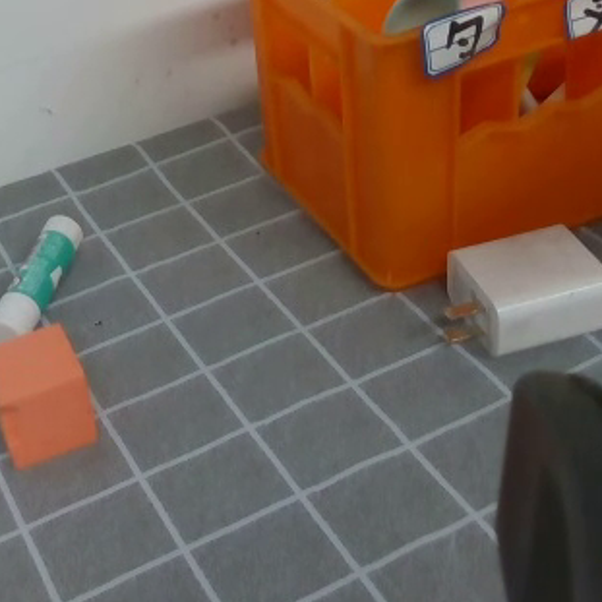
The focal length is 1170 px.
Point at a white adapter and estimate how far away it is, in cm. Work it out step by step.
Position in the image: (533, 287)
Opposite edges: (515, 237), (542, 342)
Span in pixels = √((542 - 515)² + (342 - 237)²) = 108 px
Real span ≈ 4.7 cm
Distance from the camera = focal length · real span / span in pixels = 1170 · 4.7 / 108 = 50.9 cm
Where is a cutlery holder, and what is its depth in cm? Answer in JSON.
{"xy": [515, 68], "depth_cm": 51.0}
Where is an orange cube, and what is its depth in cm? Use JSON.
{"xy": [39, 393], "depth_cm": 45.9}
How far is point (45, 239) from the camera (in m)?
0.57
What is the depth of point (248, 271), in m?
0.56
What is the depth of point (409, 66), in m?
0.48
